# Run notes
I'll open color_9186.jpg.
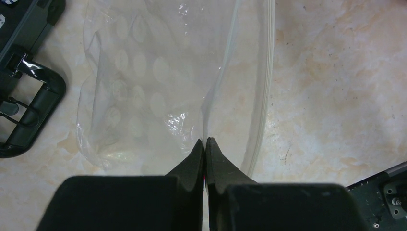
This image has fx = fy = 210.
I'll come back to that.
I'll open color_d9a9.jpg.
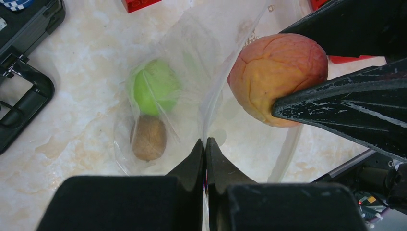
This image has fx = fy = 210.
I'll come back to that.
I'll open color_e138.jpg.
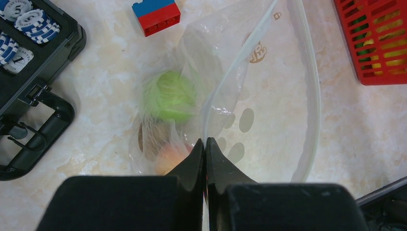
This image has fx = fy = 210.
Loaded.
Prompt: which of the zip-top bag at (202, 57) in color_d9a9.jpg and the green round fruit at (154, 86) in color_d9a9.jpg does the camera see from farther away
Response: The zip-top bag.

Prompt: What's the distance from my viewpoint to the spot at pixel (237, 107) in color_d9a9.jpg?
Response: 39 cm.

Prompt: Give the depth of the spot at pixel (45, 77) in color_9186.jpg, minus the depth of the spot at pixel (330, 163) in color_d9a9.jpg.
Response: -18 cm.

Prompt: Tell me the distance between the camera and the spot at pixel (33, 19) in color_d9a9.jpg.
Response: 26 cm.

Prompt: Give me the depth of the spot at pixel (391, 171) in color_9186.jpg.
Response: 36 cm.

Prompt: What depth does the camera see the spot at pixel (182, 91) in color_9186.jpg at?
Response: 30 cm.

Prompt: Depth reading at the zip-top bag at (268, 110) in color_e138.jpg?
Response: 38 cm.

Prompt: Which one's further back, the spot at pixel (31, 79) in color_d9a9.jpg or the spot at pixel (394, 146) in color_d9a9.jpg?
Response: The spot at pixel (31, 79) in color_d9a9.jpg.

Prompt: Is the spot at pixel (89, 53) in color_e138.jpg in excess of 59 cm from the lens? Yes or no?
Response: No.

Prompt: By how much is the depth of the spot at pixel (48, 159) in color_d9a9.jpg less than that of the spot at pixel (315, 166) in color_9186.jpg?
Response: 5 cm.

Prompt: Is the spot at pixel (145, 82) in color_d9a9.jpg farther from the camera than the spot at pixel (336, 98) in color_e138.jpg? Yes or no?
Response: No.

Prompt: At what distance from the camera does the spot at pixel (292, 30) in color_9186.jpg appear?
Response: 32 cm.

